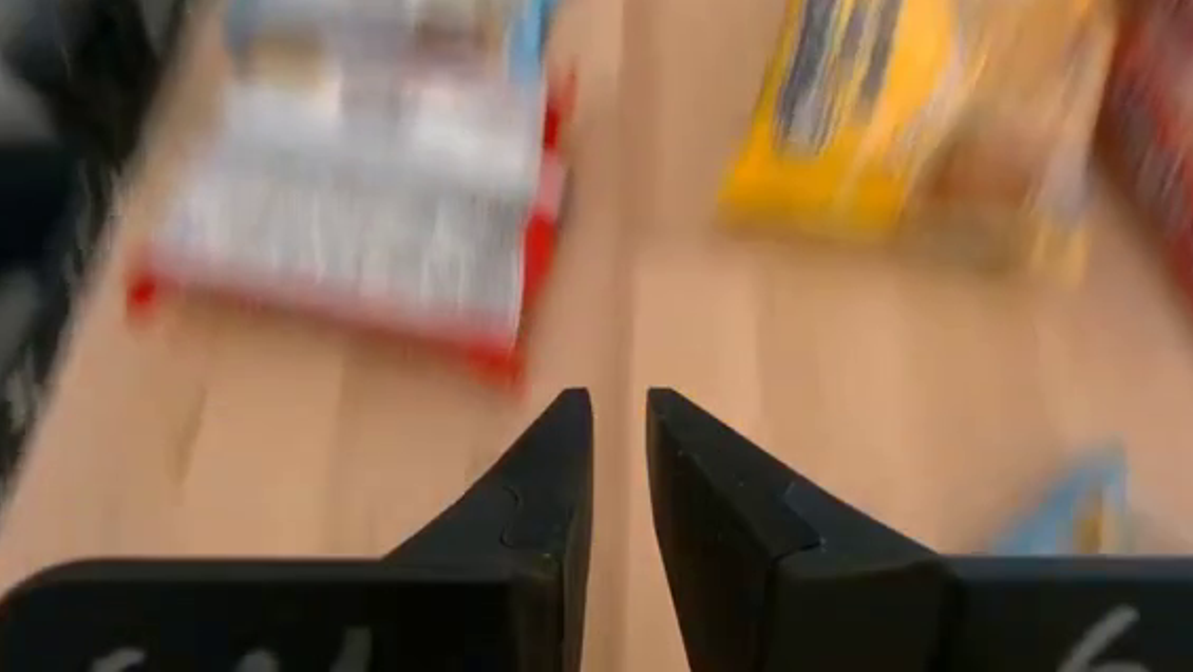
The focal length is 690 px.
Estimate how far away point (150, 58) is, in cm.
27.0
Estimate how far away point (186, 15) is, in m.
0.283
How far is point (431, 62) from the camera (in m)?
0.231
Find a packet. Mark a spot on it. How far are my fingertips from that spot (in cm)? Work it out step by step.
Where the fingertips would meet: pixel (627, 412), depth ≈ 10.9 cm
Packet: pixel (919, 142), depth ≈ 21.2 cm
Forward = object depth − fingertip depth = 21.2 − 10.9 = 10.3 cm
Right of the fingertips ≈ 10.1 cm
Down from the fingertips ≈ -6.6 cm
Distance = √(forward² + right² + down²) = √(10.3² + 10.1² + (-6.6)²) = 15.9 cm
